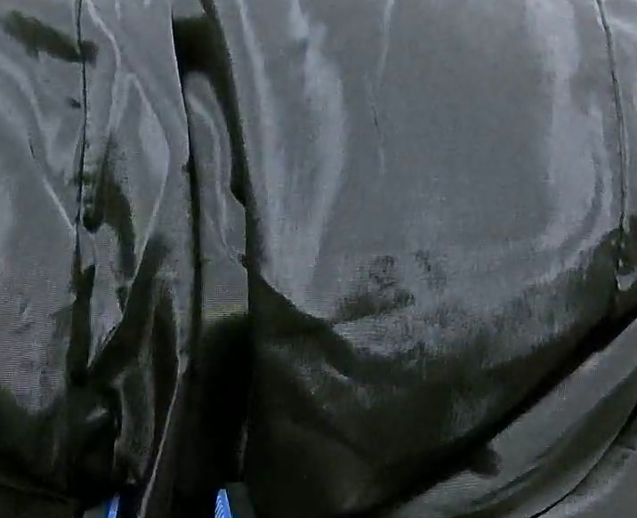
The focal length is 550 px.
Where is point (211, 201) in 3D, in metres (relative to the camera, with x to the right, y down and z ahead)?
(-0.019, -0.011, 0.099)

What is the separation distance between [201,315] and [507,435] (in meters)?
0.063

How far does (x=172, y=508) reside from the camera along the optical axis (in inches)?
3.78

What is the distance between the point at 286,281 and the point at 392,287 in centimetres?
1.9

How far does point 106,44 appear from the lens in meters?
0.104

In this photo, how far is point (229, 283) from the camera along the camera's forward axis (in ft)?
0.312

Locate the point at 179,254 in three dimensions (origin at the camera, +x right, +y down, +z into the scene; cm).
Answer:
(-2.4, -0.1, 9.3)

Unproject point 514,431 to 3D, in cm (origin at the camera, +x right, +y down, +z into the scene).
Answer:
(4.0, 3.1, 9.8)

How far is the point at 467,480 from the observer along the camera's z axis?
0.324ft

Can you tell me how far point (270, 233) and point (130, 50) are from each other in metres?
0.050

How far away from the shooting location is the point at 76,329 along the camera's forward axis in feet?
0.299

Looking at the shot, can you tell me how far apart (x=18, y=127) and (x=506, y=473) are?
0.390 feet

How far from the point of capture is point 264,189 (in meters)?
0.099

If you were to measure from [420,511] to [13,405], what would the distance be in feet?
0.271

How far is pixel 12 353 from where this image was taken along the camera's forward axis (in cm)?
8.8

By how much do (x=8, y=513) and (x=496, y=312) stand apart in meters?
0.110

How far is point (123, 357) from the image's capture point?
0.093 metres

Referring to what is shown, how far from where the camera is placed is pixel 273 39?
106 millimetres
